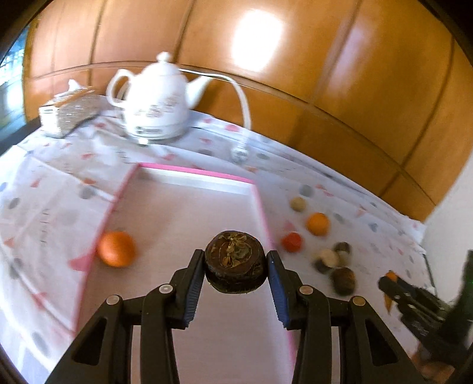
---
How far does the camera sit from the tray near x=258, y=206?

About 249 mm.

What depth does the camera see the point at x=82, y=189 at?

About 206 mm.

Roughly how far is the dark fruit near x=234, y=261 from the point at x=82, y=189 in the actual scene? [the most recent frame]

About 265 mm.

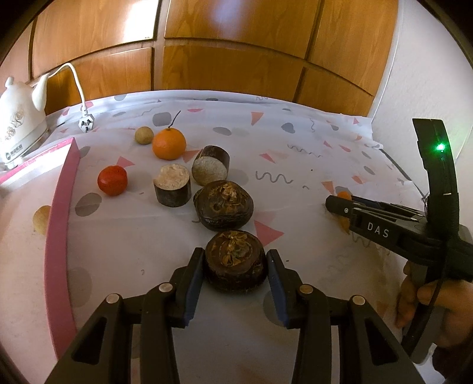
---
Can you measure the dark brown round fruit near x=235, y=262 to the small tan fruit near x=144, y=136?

About 199 mm.

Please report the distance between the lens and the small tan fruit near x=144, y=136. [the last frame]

About 203 mm.

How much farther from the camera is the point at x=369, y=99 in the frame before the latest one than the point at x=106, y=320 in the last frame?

294 mm.

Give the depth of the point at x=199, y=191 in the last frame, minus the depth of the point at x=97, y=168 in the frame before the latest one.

-101 mm.

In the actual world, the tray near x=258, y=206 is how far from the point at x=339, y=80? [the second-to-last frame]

About 395 mm.

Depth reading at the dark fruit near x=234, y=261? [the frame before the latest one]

About 101 mm.

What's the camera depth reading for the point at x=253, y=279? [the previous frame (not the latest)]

About 97 mm.

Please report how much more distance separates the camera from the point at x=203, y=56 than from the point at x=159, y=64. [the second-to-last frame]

About 92 mm.

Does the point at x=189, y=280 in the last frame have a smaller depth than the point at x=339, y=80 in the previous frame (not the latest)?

Yes.

